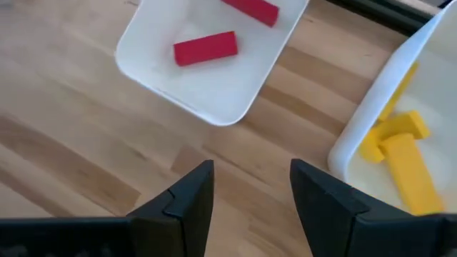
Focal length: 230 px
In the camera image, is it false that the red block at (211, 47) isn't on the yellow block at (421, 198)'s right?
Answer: No
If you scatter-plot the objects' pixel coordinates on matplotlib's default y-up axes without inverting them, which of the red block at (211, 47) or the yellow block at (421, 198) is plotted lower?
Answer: The red block
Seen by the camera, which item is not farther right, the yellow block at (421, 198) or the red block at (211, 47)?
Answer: The red block
